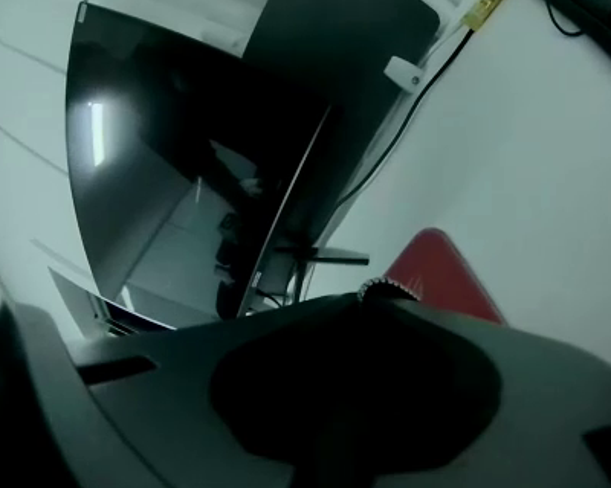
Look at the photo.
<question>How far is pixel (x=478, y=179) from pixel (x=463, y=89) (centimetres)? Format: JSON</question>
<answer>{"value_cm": 12.1}</answer>
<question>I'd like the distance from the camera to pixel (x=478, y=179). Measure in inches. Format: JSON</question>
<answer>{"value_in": 5.7}</answer>
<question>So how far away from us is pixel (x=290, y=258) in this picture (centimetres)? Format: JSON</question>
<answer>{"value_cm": 51.8}</answer>
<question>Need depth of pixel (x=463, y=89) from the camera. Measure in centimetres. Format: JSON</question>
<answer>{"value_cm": 17.0}</answer>
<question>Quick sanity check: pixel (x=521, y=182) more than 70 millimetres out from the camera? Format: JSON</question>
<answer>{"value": true}</answer>
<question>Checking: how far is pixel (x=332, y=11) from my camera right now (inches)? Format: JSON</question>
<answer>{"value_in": 8.4}</answer>
